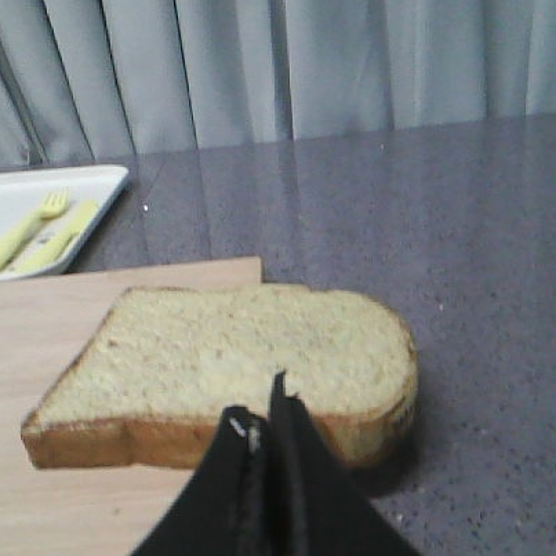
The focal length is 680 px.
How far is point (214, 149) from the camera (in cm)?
76.4
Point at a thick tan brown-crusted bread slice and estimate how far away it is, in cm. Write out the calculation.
Position in the image: (175, 355)
Endpoints: (60, 377), (415, 374)
Span in the image = sqrt((415 - 60)^2 + (377 - 374)^2) = 355 px
Actual span: about 14.0 cm
Depth = focal length * actual span / span in the image = 680 * 14.0 / 355 = 26.8 cm
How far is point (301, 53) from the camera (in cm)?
71.3
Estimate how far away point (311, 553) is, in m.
0.070
